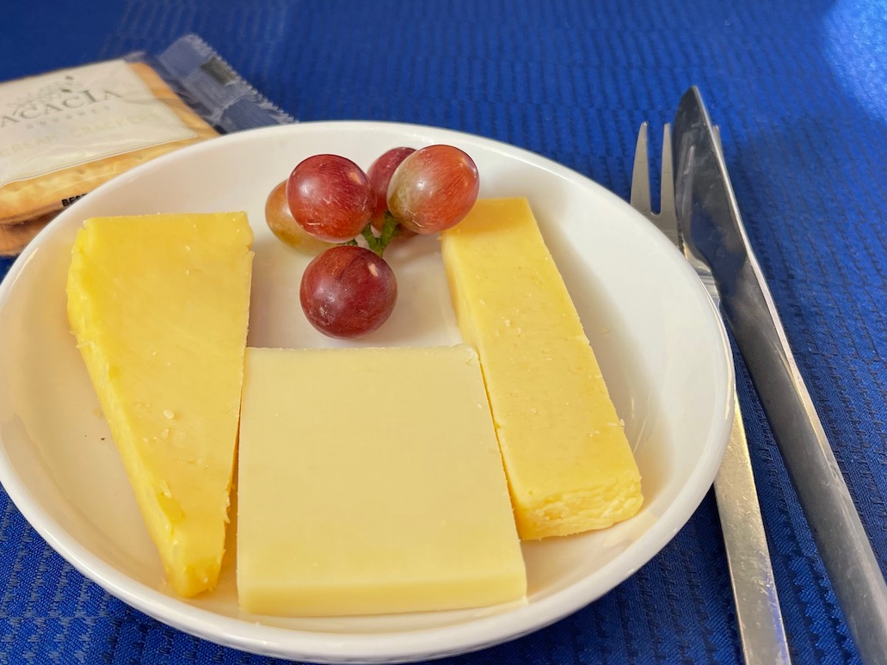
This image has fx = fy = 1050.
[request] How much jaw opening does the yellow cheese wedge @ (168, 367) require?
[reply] 0.031 metres.
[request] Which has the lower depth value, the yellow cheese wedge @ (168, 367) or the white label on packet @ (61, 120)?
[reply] The yellow cheese wedge.
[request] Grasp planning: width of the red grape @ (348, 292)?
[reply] 0.020 metres.
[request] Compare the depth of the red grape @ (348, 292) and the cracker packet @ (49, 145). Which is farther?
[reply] The cracker packet.
